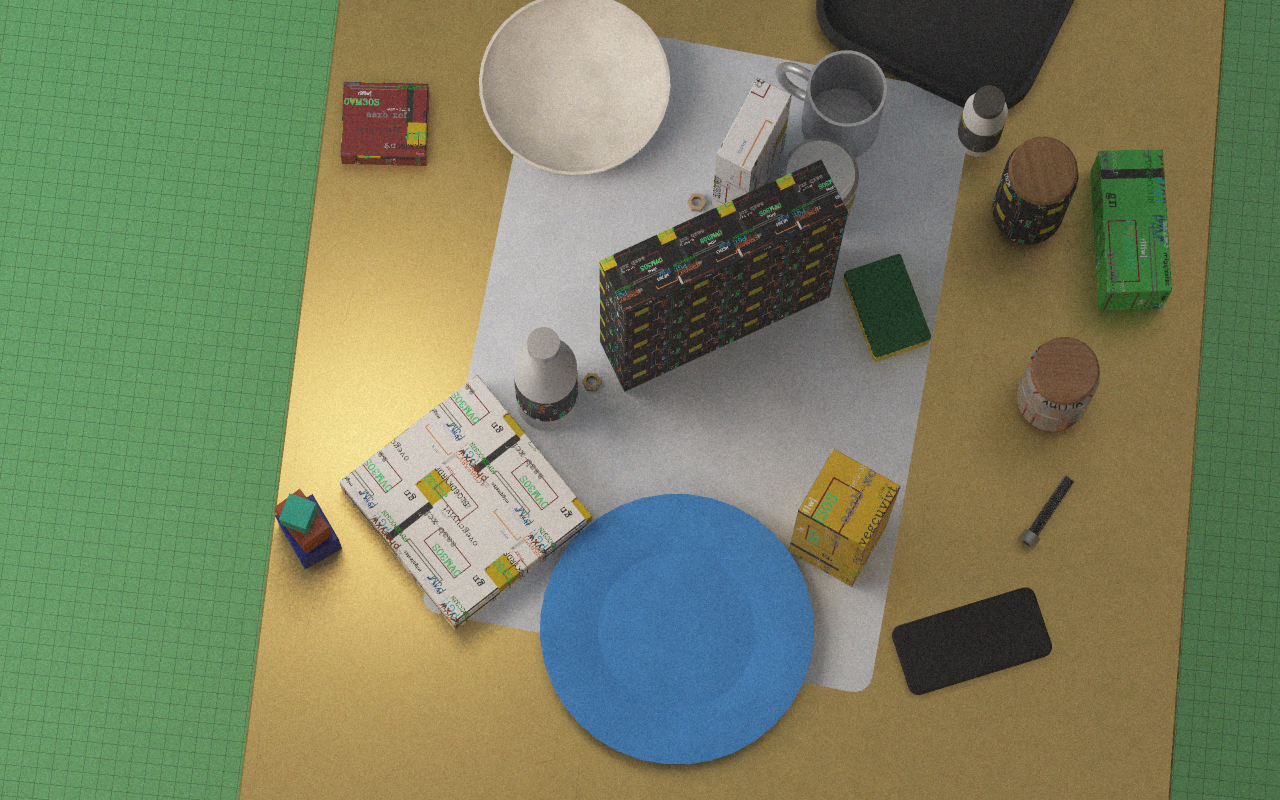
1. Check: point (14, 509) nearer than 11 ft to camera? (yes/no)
no
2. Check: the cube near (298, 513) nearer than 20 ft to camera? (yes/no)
yes
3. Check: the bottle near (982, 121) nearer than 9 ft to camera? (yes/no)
no
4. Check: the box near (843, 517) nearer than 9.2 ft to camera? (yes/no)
no
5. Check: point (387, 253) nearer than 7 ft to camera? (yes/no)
no
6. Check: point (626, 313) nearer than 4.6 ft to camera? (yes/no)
no
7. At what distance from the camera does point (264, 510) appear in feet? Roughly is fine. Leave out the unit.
15
